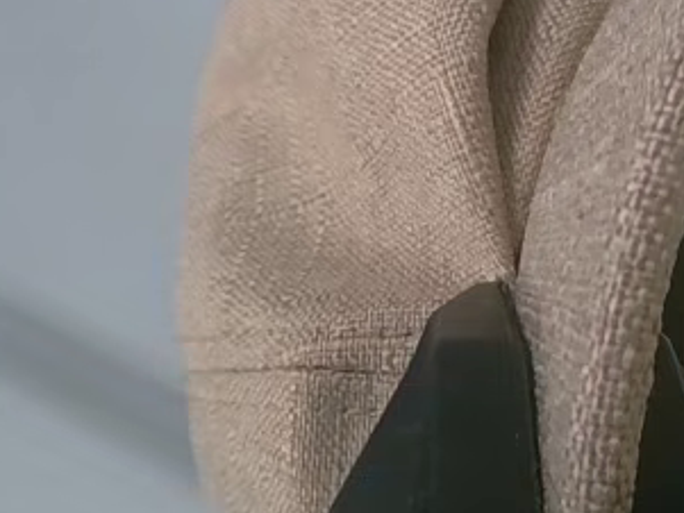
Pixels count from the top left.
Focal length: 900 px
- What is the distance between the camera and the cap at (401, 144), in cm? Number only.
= 11.1
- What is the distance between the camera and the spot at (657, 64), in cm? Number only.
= 6.5
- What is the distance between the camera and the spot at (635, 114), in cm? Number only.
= 6.6
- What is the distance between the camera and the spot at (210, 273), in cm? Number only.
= 13.0
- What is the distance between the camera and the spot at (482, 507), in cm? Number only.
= 6.0
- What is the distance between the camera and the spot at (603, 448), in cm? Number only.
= 6.2
